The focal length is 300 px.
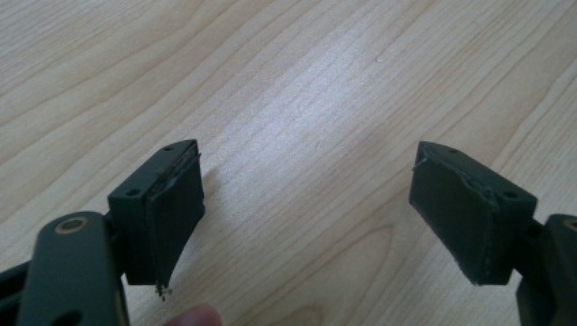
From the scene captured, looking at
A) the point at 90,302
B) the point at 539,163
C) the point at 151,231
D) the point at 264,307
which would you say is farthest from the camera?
the point at 539,163

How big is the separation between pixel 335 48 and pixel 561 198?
11.6 cm

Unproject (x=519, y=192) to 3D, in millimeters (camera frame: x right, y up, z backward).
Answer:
(53, -7, -68)

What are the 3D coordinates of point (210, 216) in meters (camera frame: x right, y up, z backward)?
(-0.030, -0.020, -0.112)

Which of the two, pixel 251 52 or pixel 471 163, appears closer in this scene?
pixel 471 163

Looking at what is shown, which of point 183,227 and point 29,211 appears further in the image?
point 29,211

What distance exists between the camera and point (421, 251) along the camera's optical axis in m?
0.114

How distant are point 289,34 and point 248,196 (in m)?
0.076

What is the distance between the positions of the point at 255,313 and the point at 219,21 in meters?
0.124

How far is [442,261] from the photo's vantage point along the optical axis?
11.4 cm

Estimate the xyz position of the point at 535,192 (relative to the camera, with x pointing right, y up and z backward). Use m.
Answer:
(0.105, -0.012, -0.124)

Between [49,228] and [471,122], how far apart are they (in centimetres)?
15.2

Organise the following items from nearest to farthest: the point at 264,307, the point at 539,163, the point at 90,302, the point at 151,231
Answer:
1. the point at 90,302
2. the point at 151,231
3. the point at 264,307
4. the point at 539,163

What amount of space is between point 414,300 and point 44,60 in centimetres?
17.7

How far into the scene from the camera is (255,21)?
135 mm

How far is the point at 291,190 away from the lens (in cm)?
11.7

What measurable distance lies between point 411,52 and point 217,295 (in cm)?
13.3

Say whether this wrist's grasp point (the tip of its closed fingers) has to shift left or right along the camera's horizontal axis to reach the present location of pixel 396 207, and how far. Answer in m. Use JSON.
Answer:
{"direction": "right", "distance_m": 0.039}

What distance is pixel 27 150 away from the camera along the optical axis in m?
0.113

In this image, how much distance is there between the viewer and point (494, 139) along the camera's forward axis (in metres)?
0.129

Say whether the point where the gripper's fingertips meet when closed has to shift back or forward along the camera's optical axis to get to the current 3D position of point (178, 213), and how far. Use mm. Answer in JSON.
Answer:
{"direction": "back", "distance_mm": 27}

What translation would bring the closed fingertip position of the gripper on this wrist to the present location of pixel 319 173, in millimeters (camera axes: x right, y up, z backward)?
(8, -9, -12)

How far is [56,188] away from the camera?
0.110 meters

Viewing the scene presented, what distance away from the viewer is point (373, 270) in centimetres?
11.1

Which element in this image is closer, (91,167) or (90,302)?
(90,302)

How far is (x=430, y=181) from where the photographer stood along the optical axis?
0.090m

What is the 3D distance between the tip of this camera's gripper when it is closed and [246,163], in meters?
0.024
